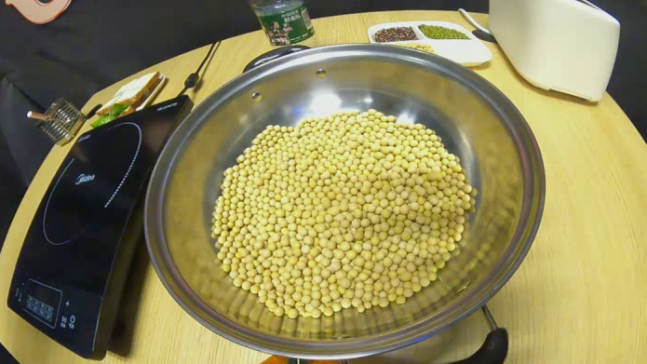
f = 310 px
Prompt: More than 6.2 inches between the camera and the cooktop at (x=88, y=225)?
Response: Yep.

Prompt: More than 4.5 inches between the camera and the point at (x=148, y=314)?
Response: Yep.

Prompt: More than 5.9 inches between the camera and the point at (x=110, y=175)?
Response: Yep.

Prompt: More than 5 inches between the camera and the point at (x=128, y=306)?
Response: Yep.

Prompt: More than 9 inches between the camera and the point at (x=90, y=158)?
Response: Yep.

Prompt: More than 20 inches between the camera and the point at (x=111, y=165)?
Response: Nope.

